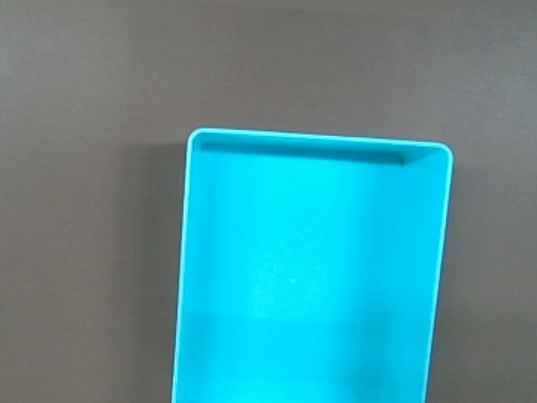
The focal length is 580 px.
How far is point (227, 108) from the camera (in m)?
0.620
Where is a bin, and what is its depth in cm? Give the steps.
Position in the image: (206, 299)
Edges: (179, 293), (436, 310)
Size in pixels = √((436 - 179)² + (310 - 293)²) = 258 px
Physical size ≈ 26.1 cm
Depth = focal length × physical size / size in pixels = 580 × 26.1 / 258 = 58.7 cm
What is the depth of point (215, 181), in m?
0.628
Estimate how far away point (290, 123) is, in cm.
61.9
